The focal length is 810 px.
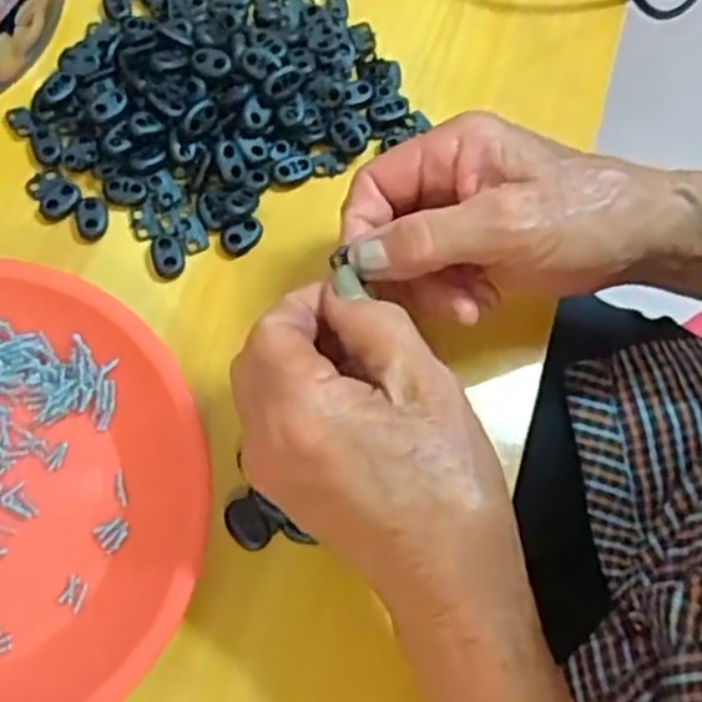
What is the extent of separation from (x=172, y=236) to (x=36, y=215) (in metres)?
0.066

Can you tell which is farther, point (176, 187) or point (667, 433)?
point (667, 433)

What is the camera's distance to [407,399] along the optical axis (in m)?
0.268

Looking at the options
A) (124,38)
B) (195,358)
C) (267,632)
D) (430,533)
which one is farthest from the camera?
(124,38)

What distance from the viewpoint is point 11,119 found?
38.3 cm

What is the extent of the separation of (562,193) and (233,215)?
14.8cm

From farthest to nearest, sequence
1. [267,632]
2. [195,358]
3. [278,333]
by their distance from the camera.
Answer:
[195,358] > [267,632] > [278,333]

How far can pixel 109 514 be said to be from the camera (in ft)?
1.073

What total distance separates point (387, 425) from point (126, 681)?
0.442 feet

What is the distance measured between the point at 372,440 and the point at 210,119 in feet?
0.672

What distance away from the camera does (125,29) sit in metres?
0.403

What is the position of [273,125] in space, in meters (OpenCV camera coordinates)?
(-0.039, -0.110, 0.390)

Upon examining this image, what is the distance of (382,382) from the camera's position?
0.275 meters

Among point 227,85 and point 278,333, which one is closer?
point 278,333

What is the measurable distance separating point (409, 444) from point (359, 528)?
0.101 ft

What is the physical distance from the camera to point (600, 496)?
0.418 metres

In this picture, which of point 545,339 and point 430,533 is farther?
point 545,339

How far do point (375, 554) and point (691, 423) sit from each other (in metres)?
0.225

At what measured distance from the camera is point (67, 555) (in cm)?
31.8

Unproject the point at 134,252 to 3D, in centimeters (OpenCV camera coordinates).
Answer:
(-10.3, -4.7, 37.1)

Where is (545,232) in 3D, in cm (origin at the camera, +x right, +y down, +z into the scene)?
(6.8, -4.3, 30.4)

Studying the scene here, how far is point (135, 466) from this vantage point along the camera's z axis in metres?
0.328

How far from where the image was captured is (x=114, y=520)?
0.324 m
